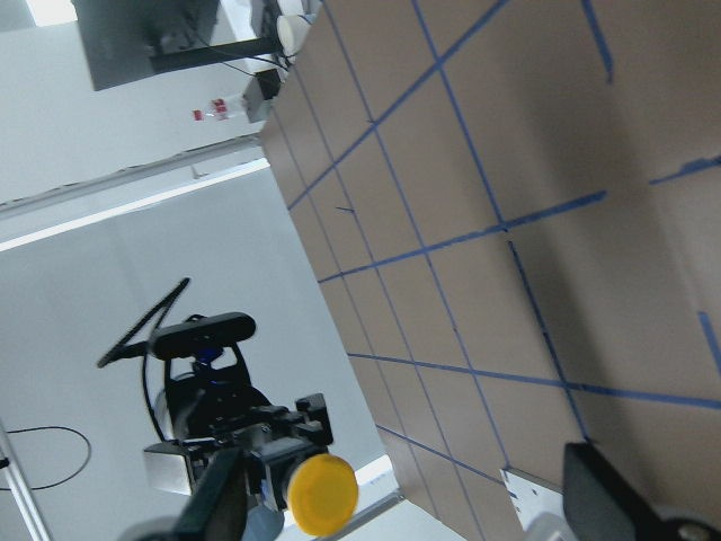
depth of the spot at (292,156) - 55 inches
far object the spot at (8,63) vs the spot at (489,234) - the spot at (8,63)
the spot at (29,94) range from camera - 94 inches
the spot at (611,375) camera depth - 26 inches
